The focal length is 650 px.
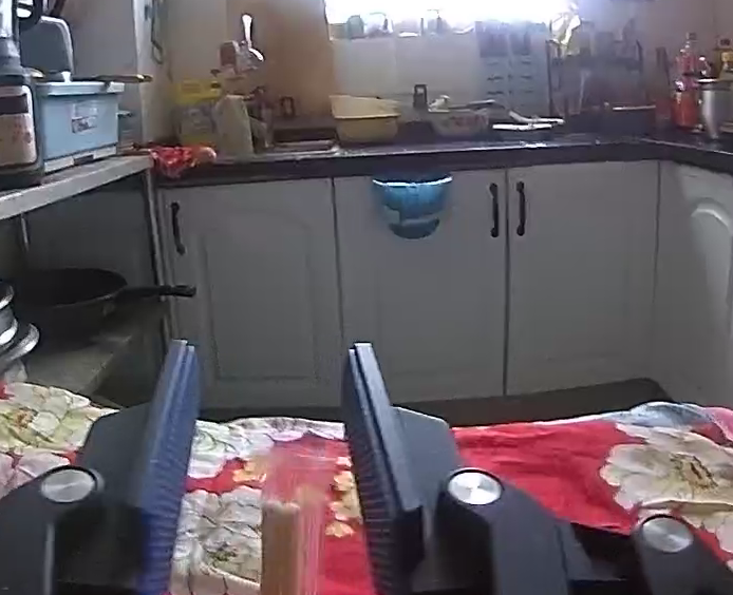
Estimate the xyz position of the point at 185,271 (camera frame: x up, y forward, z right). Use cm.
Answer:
(5.9, 154.2, -44.0)

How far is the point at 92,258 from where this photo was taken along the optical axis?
1.500 m

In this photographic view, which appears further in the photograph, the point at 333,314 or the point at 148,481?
the point at 333,314

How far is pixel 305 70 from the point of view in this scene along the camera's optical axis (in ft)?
6.275

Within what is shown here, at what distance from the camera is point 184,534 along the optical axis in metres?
0.411

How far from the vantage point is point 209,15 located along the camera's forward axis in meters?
1.859

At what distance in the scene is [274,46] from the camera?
6.222ft

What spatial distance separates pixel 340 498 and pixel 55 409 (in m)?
0.301

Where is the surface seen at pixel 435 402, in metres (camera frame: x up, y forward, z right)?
(-0.273, 1.666, 0.182)

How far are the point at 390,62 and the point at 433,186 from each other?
2.432 feet

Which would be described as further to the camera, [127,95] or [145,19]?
[145,19]

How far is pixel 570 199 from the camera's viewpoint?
150.6 cm

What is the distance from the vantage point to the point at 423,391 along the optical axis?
5.438 ft

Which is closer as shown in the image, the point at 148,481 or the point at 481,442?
the point at 148,481

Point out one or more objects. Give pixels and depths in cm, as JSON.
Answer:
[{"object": "red floral cloth", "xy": [636, 476], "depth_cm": 45.1}]

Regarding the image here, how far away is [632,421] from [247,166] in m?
1.143

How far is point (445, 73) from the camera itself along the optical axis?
6.382 ft

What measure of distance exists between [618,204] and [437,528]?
157.7 cm
